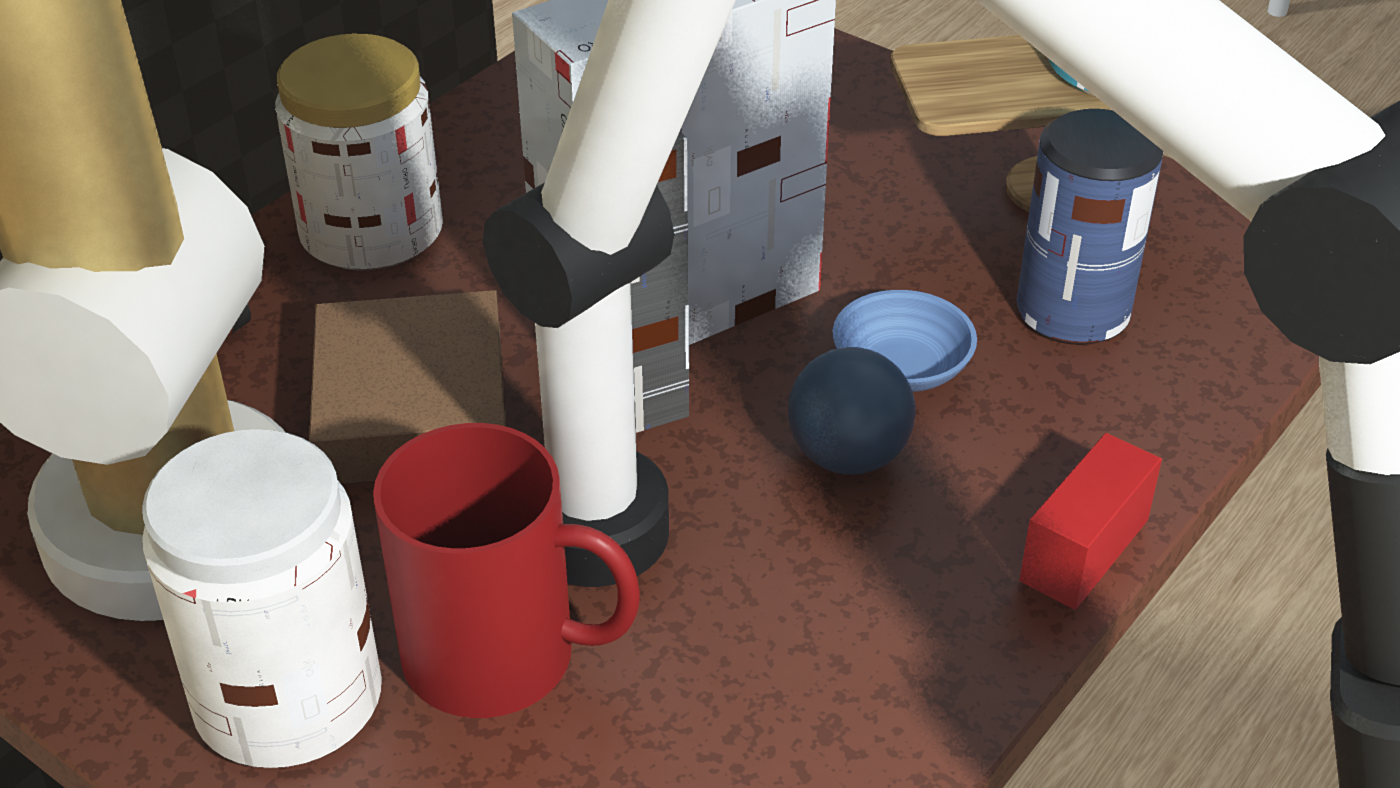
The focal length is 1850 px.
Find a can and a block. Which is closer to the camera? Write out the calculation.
Can: pixel (1087, 226), depth ≈ 99.9 cm
Block: pixel (1089, 520), depth ≈ 89.1 cm
Comparison: 89.1 < 99.9
Closer to the camera: block
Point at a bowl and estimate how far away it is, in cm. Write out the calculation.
Location: (910, 334)
Edge pixels: (852, 302), (964, 366)
Size in pixels = √((964 − 852)² + (366 − 302)²) = 129 px
Actual size ≈ 7.4 cm
Distance from the camera = focal length × actual size ÷ size in pixels = 1850 × 7.4 ÷ 129 = 106.1 cm
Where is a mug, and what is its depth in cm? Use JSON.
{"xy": [491, 596], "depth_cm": 80.6}
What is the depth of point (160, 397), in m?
0.806
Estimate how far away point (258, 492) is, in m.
0.776
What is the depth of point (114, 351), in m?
0.793
